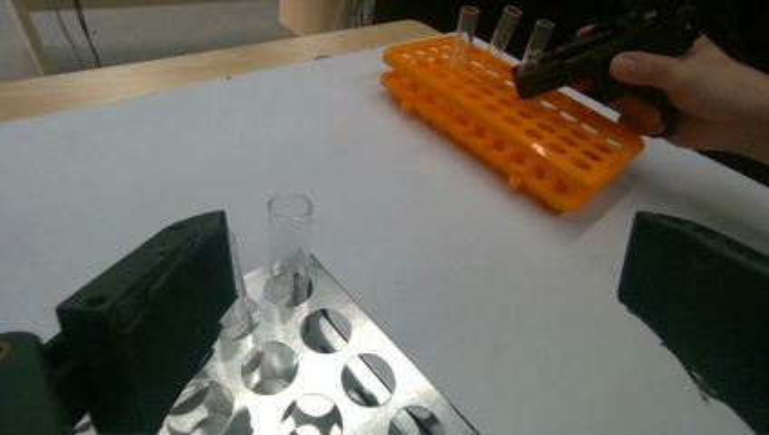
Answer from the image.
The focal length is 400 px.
Distance between the orange rack located at column 559, row 149 and the faint tube located at column 289, row 207 please
Use inches.
10.6 in

Which is further into the scene, the faint tube located at column 289, row 207 or the test tube located at column 543, row 28?
the test tube

Across, is the faint tube located at column 289, row 207 bigger than 1 in?
no

please estimate depth for the orange rack located at column 559, row 149
Use inches.
12.9 in

